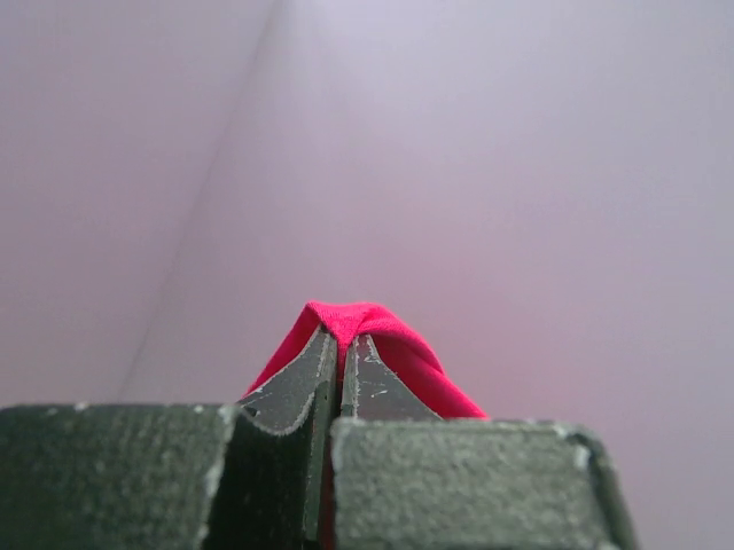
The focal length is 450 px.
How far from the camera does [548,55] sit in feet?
1.825

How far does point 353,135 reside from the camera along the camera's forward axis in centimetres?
68.8

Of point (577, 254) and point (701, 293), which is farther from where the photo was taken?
point (577, 254)

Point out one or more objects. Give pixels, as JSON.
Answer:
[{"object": "cloth", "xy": [379, 332]}]

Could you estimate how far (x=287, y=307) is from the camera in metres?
0.760

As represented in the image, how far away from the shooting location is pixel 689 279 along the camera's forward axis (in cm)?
49.3

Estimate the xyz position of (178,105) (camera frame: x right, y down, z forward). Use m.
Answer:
(-0.262, -0.242, 0.625)

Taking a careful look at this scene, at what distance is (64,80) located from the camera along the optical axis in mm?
489

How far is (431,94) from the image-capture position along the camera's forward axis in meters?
0.642

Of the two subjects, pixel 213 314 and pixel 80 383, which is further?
pixel 213 314

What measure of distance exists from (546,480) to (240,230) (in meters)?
0.743

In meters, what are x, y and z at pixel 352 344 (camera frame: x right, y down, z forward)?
(-0.003, 0.018, 0.120)

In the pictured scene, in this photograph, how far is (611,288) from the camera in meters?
0.537

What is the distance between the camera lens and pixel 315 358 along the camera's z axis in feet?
0.352

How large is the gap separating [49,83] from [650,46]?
0.661 meters

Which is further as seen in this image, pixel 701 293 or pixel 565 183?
pixel 565 183

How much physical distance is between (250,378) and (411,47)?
598 millimetres

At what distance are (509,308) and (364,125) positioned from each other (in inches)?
13.62
